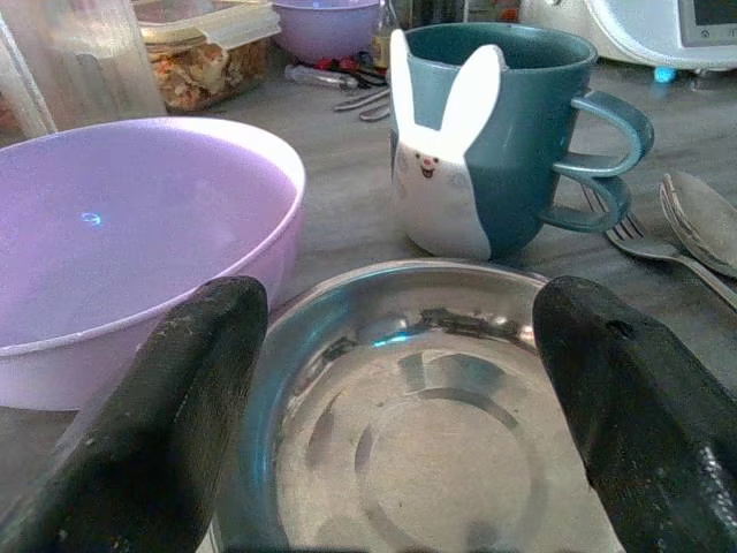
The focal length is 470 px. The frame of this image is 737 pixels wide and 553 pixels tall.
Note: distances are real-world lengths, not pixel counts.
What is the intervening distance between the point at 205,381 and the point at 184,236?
154 mm

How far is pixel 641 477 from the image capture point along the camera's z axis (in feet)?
0.217

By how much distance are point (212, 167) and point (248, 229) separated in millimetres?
37

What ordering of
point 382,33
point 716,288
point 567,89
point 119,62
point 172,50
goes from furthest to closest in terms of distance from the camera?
point 382,33 > point 172,50 > point 119,62 > point 716,288 > point 567,89

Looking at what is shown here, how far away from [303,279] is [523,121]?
114 millimetres

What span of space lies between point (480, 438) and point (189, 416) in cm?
11.6

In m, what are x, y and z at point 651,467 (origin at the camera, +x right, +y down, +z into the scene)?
(0.038, 0.027, 0.064)

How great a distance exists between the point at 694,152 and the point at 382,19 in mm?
289

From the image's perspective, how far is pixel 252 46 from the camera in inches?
15.19

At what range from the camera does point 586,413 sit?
0.081m

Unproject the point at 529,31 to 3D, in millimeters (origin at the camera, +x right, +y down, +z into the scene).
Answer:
(69, -109, 208)

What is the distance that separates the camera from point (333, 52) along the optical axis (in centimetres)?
45.9

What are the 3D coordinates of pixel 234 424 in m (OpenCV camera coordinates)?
(-0.025, 0.027, 0.082)

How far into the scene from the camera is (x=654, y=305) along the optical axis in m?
0.201

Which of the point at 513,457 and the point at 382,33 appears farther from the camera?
the point at 382,33

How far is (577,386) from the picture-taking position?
0.084 meters

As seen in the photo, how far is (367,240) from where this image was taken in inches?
9.33

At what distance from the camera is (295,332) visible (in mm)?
159

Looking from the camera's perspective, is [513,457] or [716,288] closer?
[513,457]

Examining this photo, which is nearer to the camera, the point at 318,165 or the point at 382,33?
the point at 318,165

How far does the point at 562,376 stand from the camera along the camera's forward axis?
0.299 feet

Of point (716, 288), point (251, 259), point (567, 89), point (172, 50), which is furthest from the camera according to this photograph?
point (172, 50)

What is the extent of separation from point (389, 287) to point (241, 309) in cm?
9.9
